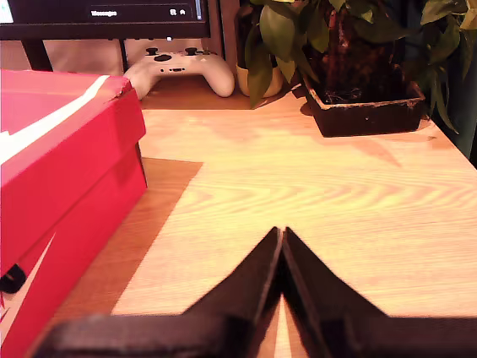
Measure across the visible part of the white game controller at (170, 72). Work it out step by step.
True size ~ 14.7 cm
Edges: (124, 74), (230, 71)
Size in the image = sqrt((230 - 124)**2 + (74 - 71)**2) = 106 px
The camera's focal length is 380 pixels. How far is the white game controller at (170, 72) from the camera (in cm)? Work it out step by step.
Distance = focal length * true size / size in the image = 380 * 14.7 / 106 = 52.7 cm
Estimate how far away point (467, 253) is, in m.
0.298
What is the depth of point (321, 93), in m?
0.491
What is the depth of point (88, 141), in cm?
26.6
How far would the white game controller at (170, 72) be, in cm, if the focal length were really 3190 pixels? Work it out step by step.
Distance = focal length * true size / size in the image = 3190 * 14.7 / 106 = 442.4 cm
